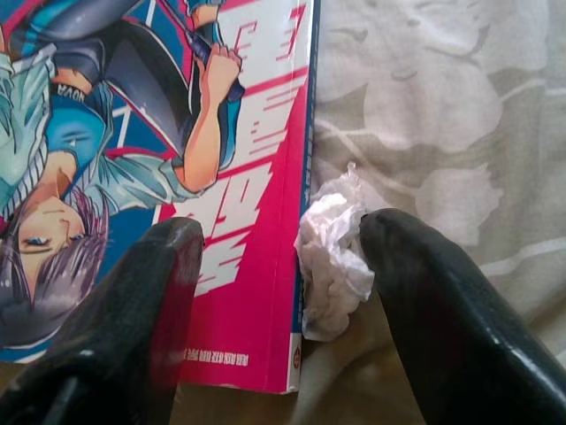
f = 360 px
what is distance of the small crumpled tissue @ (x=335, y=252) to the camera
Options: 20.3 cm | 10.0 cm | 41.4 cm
10.0 cm
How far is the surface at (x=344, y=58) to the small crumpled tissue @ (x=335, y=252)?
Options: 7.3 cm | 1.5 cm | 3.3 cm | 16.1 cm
7.3 cm
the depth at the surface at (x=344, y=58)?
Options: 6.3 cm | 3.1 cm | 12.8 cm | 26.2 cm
12.8 cm
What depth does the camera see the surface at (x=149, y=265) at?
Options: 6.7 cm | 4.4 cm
6.7 cm
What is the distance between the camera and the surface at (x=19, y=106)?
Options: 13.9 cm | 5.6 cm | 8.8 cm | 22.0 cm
13.9 cm
